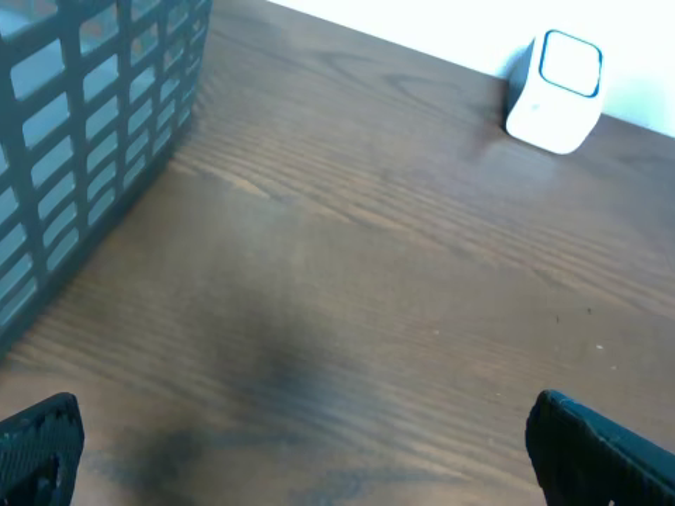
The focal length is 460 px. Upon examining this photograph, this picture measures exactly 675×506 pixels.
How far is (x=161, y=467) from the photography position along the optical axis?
0.777 feet

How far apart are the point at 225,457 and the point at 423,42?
55.3 cm

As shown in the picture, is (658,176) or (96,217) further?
(658,176)

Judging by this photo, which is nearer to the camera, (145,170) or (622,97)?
(145,170)

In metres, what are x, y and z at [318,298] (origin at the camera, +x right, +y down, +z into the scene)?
(-0.014, 0.033, 0.329)

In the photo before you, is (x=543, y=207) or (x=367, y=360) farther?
(x=543, y=207)

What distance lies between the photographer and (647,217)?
51.3 centimetres

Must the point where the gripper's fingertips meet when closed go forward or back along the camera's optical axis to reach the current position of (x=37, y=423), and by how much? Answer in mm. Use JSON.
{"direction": "back", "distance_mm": 18}

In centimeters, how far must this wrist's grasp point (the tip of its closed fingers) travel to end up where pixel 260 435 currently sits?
18.6

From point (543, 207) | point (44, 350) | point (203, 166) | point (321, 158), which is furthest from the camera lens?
point (543, 207)

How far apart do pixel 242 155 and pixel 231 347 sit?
180mm

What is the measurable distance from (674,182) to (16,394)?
696mm

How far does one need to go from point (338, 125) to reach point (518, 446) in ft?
1.042

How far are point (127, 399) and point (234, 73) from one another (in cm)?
33.9

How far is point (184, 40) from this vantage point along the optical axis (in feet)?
0.860

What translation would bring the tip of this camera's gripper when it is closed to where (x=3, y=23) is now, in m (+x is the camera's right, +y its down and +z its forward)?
(-0.100, -0.108, 0.043)

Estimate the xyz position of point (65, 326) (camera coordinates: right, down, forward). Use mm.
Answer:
(-163, 44, 263)

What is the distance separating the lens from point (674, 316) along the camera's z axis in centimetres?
42.8

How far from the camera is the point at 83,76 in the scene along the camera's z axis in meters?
0.181

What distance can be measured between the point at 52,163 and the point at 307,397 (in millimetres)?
191

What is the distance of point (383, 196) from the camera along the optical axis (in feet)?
1.358

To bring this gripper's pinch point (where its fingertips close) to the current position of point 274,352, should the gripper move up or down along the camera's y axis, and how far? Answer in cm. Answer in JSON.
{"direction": "down", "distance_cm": 3.0}

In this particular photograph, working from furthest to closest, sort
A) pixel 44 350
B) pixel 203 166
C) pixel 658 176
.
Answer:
pixel 658 176 → pixel 203 166 → pixel 44 350

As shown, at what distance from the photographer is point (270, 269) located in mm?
332

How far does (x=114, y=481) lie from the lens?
226 mm

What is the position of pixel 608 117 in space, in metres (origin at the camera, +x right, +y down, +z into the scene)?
(0.364, -0.183, 0.636)

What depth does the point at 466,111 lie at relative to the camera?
54.0 cm
